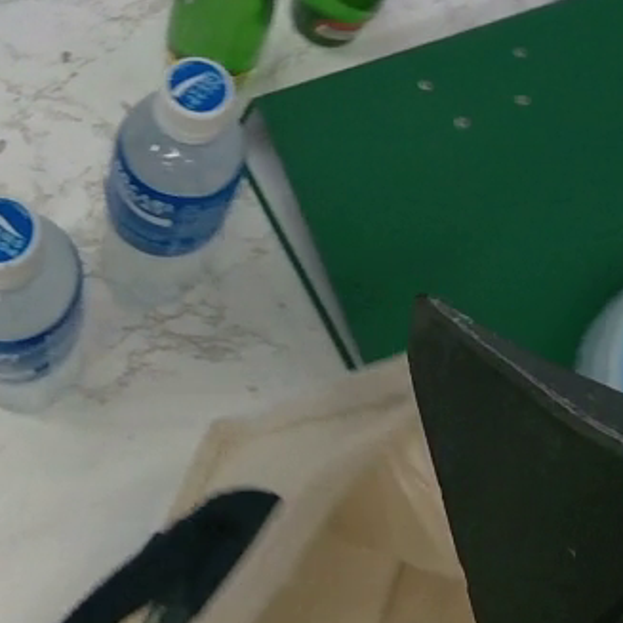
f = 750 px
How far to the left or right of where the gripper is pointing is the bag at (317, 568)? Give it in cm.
7 cm to the right.

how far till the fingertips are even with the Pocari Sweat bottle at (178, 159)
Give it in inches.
6 in.

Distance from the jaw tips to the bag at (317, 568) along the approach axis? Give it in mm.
42 mm.

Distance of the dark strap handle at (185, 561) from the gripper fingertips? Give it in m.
0.09 m.

